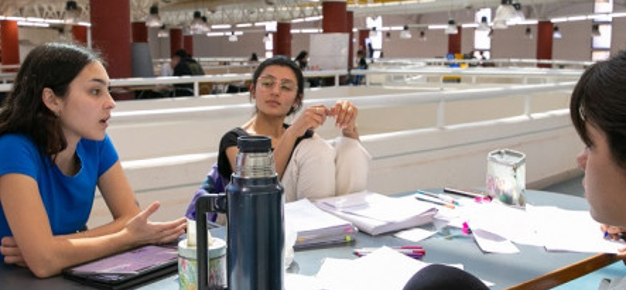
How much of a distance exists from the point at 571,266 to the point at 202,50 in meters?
44.9

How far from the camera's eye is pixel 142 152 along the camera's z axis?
664 cm

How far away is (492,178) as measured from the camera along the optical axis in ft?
9.00

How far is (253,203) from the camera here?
1.30 metres

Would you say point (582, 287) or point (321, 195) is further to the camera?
point (582, 287)

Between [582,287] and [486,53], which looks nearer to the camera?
[582,287]

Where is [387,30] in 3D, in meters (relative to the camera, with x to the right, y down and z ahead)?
(4.41, -6.74, 36.53)

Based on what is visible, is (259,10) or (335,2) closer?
(335,2)

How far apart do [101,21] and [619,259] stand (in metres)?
9.61

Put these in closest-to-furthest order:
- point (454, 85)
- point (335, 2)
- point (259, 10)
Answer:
point (454, 85), point (335, 2), point (259, 10)

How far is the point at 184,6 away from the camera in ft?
88.4

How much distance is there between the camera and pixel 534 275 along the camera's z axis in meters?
1.85

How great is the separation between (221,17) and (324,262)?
30.1 meters

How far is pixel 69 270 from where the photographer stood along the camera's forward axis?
180 centimetres

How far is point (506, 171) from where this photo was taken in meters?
2.66

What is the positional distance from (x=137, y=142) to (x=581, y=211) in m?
4.97

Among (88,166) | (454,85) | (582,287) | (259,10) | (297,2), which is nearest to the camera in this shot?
(88,166)

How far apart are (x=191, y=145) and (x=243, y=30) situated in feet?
116

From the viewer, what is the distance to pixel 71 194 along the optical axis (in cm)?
222

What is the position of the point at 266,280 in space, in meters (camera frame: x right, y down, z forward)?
(-0.10, 0.28, 1.33)

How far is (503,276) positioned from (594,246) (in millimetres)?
483

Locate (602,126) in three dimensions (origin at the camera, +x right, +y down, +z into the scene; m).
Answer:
(0.51, -0.03, 1.09)

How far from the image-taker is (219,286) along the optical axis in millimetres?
1393
